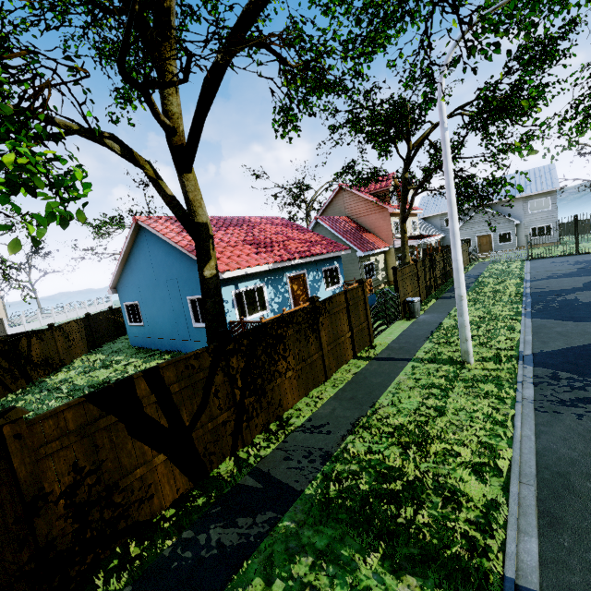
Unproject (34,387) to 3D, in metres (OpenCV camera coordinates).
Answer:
(-11.30, 3.98, 12.80)

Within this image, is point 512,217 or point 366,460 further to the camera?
point 512,217

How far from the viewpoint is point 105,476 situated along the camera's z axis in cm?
439

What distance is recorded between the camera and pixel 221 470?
587cm

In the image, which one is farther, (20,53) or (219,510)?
(219,510)

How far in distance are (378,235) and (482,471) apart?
22.8 metres

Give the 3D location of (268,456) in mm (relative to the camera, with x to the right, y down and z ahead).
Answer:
(-559, 3308, 6066)

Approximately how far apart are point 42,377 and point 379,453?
16.7 m

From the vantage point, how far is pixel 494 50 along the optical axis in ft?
17.2

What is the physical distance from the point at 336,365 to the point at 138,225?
11.9 meters

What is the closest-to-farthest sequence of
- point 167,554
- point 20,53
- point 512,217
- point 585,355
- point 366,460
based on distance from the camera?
point 20,53
point 167,554
point 366,460
point 585,355
point 512,217

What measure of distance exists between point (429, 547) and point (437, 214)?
142 ft

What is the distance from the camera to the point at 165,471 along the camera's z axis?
5.08 meters

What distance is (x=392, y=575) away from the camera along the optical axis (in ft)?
11.8

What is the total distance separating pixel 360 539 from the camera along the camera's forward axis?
13.2 feet

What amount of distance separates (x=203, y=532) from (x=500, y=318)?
13187 millimetres

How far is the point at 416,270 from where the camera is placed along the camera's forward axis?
651 inches

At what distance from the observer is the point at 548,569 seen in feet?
11.3

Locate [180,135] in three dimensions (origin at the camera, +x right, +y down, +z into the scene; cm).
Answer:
(-255, -356, 656)

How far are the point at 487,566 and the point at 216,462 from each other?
14.8 feet

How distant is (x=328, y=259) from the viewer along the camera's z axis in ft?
59.8

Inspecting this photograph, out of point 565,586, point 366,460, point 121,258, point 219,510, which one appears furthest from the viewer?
point 121,258

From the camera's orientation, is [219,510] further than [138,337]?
No
